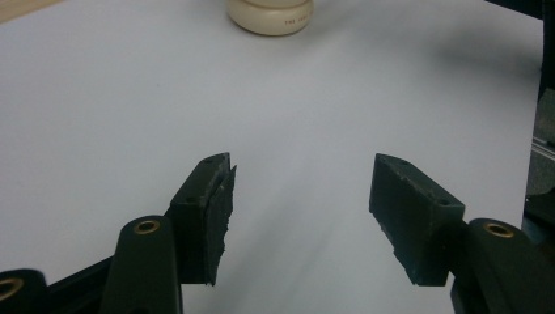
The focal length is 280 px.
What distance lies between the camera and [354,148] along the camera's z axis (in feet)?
0.78

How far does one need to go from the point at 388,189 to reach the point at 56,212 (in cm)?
20.1

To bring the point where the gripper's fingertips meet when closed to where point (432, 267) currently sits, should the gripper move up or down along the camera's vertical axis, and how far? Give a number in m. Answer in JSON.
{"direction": "down", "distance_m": 0.022}

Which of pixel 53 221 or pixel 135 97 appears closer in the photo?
pixel 53 221

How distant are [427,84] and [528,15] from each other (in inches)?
11.45

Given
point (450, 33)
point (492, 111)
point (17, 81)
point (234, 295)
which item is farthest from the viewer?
point (450, 33)

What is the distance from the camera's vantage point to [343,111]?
0.856ft

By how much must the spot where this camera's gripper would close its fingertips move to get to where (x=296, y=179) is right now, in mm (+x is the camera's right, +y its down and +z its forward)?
(5, 11, 102)

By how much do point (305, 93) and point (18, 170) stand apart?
0.23 m

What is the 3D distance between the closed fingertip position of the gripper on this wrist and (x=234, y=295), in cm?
9.7

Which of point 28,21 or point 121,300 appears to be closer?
point 121,300

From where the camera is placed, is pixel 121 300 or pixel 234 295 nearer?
pixel 121 300

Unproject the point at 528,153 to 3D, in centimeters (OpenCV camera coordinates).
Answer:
(23.1, -0.3, 25.7)

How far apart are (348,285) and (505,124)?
0.772 ft

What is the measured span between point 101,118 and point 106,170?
53 mm

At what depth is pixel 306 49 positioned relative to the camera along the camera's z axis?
31.0 centimetres

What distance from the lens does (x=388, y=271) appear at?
182 mm

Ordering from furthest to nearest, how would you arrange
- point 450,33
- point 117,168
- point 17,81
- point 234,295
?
1. point 450,33
2. point 17,81
3. point 117,168
4. point 234,295

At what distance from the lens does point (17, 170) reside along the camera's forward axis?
0.20 m

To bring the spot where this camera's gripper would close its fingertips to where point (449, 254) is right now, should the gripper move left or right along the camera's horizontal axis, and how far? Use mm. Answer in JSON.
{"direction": "right", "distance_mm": 33}

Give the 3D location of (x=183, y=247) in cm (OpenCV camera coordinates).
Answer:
(-2.4, 2.3, 7.2)

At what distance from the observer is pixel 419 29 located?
1.188 feet

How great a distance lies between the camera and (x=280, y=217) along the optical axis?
19.5cm

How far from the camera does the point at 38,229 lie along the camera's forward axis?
17.4cm

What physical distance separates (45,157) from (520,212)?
0.36 metres

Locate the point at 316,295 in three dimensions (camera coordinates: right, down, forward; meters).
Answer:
(0.024, 0.083, 0.169)

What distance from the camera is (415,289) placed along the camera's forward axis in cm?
17.7
